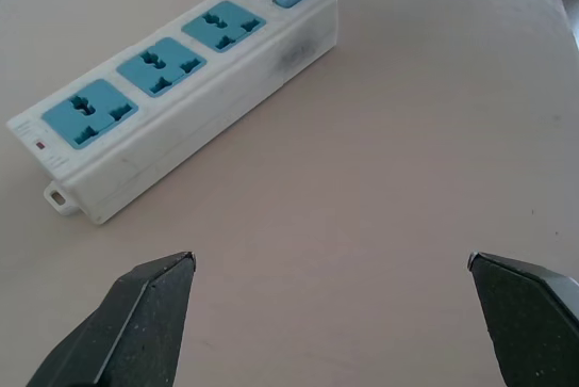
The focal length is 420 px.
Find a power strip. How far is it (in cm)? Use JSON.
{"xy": [108, 134], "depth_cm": 19.0}
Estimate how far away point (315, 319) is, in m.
0.176
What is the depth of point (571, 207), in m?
0.195
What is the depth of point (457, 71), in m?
0.243
